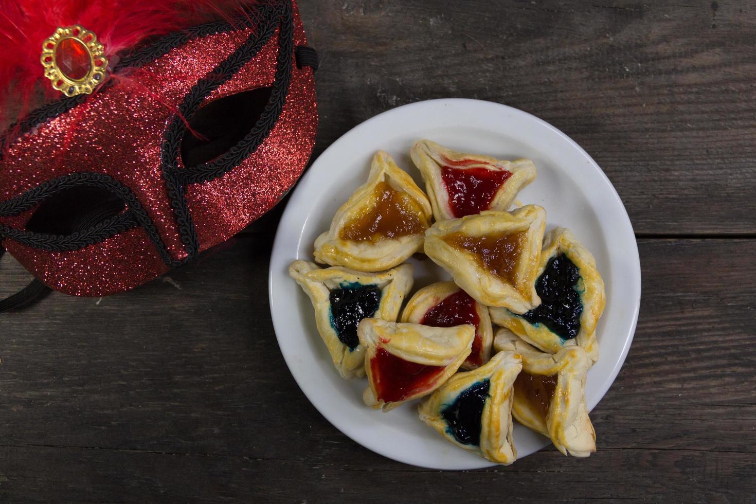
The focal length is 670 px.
Input: Exceeds 0.1 meters in width: the white ceramic plate?
Output: Yes
Input: Not the length, the width: how wide is the gold jewel ornament? Tell me briefly.
Output: Close to 0.026 meters.
Input: Is the triangular cookie at (561, 299)'s width under 0.03 meters?
Output: No
Input: Next: the gold jewel ornament or the triangular cookie at (561, 299), which is closer to the camera? Answer in a sentence.
Output: The gold jewel ornament is closer to the camera.
Input: how far the white ceramic plate at (550, 190) from the gold jewel ornament at (74, 60)
Tell me briefly.
Output: roughly 0.220 meters
